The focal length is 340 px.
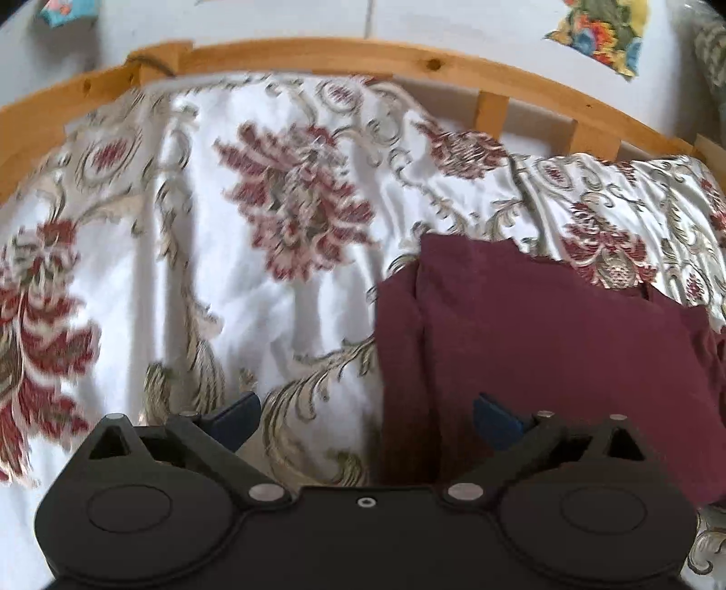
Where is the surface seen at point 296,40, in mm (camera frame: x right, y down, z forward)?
(-103, -398, 370)

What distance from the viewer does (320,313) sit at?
0.245 m

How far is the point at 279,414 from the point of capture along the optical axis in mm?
188

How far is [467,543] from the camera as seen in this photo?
45 millimetres

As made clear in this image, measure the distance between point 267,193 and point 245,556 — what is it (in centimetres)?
25.8

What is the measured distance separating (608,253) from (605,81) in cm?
44.0

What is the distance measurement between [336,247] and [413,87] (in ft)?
1.128

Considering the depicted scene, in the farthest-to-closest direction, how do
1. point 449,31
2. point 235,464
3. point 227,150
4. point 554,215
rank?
1. point 449,31
2. point 554,215
3. point 227,150
4. point 235,464

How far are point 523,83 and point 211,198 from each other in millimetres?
497

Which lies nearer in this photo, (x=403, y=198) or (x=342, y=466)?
(x=342, y=466)

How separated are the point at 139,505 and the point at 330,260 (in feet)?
0.809

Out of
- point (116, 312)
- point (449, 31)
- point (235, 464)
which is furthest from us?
point (449, 31)

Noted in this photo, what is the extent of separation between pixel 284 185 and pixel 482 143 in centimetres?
34.1

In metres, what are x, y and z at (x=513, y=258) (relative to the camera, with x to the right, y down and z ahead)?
(0.143, -0.053, 0.308)

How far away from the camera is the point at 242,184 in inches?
9.49

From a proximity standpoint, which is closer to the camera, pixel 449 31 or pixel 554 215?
pixel 554 215

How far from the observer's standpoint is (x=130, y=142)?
0.212 m

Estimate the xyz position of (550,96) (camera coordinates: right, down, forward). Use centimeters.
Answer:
(30.3, -35.9, 41.7)

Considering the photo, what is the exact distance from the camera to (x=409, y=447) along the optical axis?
18.7 centimetres

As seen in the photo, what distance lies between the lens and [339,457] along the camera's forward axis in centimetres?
18.0

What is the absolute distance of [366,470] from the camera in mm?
178

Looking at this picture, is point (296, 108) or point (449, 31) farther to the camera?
point (449, 31)

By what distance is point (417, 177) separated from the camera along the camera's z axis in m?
0.391
